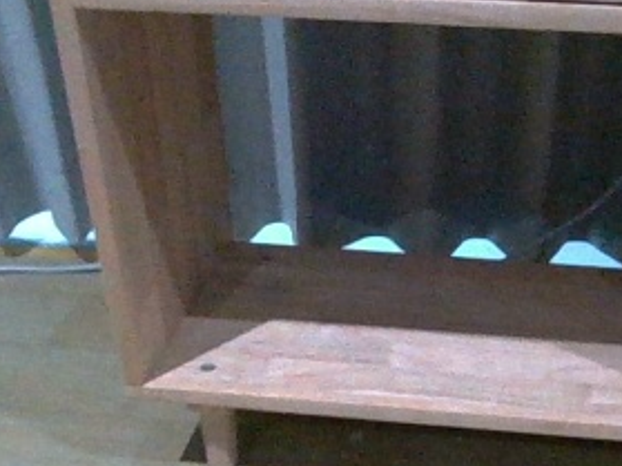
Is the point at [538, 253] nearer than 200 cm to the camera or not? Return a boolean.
true
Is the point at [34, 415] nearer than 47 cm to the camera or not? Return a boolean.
false
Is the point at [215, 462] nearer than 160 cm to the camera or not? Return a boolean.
true
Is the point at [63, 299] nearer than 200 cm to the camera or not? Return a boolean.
true
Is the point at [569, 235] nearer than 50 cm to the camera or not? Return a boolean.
false
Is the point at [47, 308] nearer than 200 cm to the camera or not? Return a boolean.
true
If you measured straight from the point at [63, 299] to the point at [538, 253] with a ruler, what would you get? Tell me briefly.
The point at [63, 299] and the point at [538, 253] are 60.5 cm apart.
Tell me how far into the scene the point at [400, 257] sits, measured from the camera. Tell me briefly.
The estimated depth of the point at [400, 257] from the camera is 100.7 cm.
